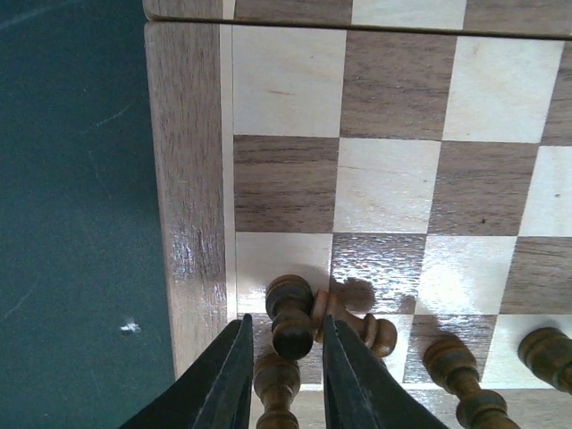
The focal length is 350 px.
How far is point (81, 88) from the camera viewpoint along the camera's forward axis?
120mm

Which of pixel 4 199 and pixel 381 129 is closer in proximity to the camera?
pixel 381 129

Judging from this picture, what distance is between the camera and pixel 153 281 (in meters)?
0.142

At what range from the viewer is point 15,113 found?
12.1 centimetres

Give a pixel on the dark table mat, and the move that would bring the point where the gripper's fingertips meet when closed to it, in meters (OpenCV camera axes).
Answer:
[80,180], offset (-0.077, -0.047, 0.033)

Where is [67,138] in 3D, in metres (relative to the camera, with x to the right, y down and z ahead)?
(-0.079, -0.029, 0.124)

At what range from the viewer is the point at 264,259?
11.4 cm

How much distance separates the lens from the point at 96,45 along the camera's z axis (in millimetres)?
116

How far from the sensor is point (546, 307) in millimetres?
123

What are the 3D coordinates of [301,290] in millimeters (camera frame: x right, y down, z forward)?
(5, 23, 111)

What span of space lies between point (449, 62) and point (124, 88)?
104 millimetres

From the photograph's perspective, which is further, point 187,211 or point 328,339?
point 187,211

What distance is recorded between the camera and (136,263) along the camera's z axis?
0.139m

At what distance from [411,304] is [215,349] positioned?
2.98 inches

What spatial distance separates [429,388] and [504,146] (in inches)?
3.61

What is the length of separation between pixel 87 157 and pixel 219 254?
0.206 ft

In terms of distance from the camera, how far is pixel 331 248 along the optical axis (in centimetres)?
11.3

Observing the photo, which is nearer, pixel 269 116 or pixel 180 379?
pixel 180 379

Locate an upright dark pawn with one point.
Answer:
(290, 313)
